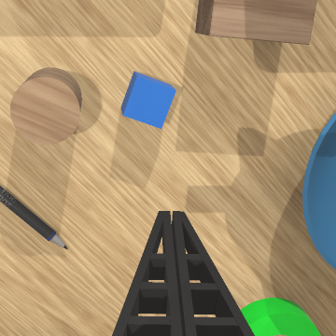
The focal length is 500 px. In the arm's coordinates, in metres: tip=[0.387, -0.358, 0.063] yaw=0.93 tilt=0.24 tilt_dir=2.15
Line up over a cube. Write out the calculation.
Cube: at (147, 100)
Where the gripper would land: (129, 107)
Error right in the picture ≈ 0.011 m
Error up in the picture ≈ 0.004 m
Picture right, in the arm's axes = (cos(yaw), sin(yaw)) = (cos(0.93), sin(0.93)) = (0.598, 0.802)
Picture up, in the arm's axes = (-sin(yaw), cos(yaw)) = (-0.802, 0.598)
Move = error right · picture right + error up · picture up = 0.011 · (0.598, 0.802) + 0.004 · (-0.802, 0.598) = (0.003, 0.011) m
Target = tip + move = (0.387, -0.358) + (0.003, 0.011) = (0.390, -0.347) m
Distance to move = √(0.003² + 0.011²) = 0.011 m
Lined up already (within 0.02 m)? 0.011 < 0.02, so yes
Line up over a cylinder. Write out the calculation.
Cylinder: at (47, 106)
Where the gripper would land: (129, 107)
Error right in the picture ≈ -0.043 m
Error up in the picture ≈ 0.003 m
Picture right, in the arm's axes = (cos(yaw), sin(yaw)) = (cos(0.93), sin(0.93)) = (0.598, 0.802)
Picture up, in the arm's axes = (-sin(yaw), cos(yaw)) = (-0.802, 0.598)
Move = error right · picture right + error up · picture up = -0.043 · (0.598, 0.802) + 0.003 · (-0.802, 0.598) = (-0.028, -0.033) m
Target = tip + move = (0.387, -0.358) + (-0.028, -0.033) = (0.359, -0.391) m
Distance to move = √((-0.028)² + (-0.033)²) = 0.043 m
Lined up already (within 0.02 m)? 0.043 ≥ 0.02, so no
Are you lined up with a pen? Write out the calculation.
Pen: at (4, 196)
Where the gripper would land: (129, 107)
Error right in the picture ≈ -0.073 m
Error up in the picture ≈ -0.059 m
Picture right, in the arm's axes = (cos(yaw), sin(yaw)) = (cos(0.93), sin(0.93)) = (0.598, 0.802)
Picture up, in the arm's axes = (-sin(yaw), cos(yaw)) = (-0.802, 0.598)
Move = error right · picture right + error up · picture up = -0.073 · (0.598, 0.802) + (-0.059) · (-0.802, 0.598) = (0.004, -0.094) m
Target = tip + move = (0.387, -0.358) + (0.004, -0.094) = (0.391, -0.452) m
Distance to move = √(0.004² + (-0.094)²) = 0.094 m
Lined up (within 0.02 m)? 0.094 ≥ 0.02, so no
